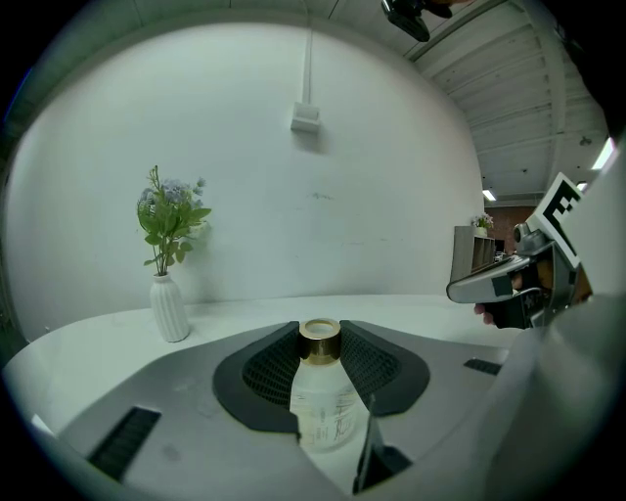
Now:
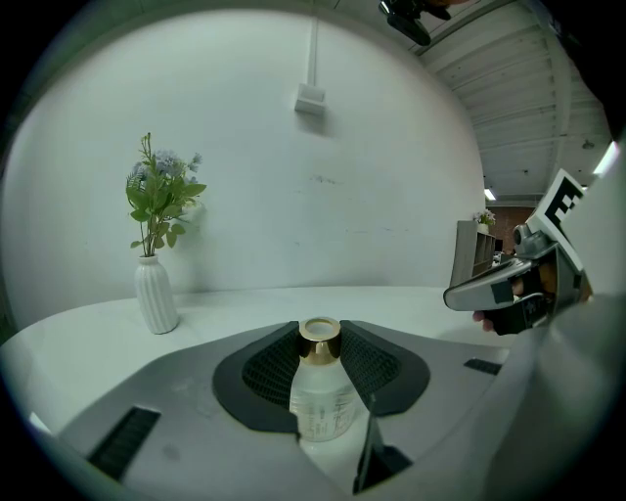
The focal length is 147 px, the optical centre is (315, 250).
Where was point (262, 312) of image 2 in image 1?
[266, 321]
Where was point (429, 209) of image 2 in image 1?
[426, 216]
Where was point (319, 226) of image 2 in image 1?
[317, 239]
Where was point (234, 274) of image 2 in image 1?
[239, 286]
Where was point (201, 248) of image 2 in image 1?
[208, 262]
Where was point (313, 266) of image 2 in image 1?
[313, 277]
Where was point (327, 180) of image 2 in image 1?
[324, 195]
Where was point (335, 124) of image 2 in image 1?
[331, 141]
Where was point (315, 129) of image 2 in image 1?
[311, 147]
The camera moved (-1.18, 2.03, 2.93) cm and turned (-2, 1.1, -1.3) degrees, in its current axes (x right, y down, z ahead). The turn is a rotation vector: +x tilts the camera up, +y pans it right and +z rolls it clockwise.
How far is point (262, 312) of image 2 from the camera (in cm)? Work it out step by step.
Match in image 1: (266, 321)
Lens distortion: too large to triangulate
Depth: about 26.7 cm
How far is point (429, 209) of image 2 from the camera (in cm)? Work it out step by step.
Match in image 1: (426, 216)
Lens distortion: too large to triangulate
Depth: about 58.5 cm
